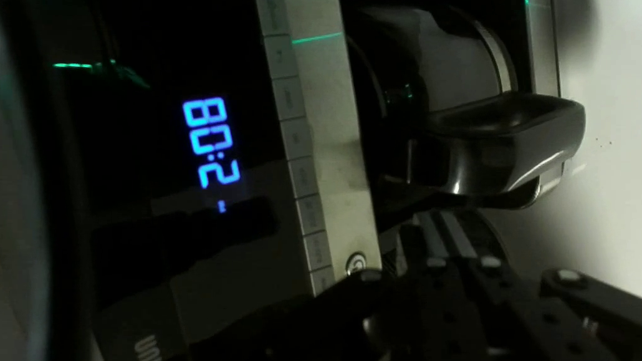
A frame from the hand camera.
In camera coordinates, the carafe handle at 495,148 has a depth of 22 centimetres.
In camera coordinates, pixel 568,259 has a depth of 39 centimetres.
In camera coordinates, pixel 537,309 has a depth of 10 centimetres.
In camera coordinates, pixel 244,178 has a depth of 18 centimetres.
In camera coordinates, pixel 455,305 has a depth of 10 centimetres.
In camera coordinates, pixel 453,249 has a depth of 14 centimetres.
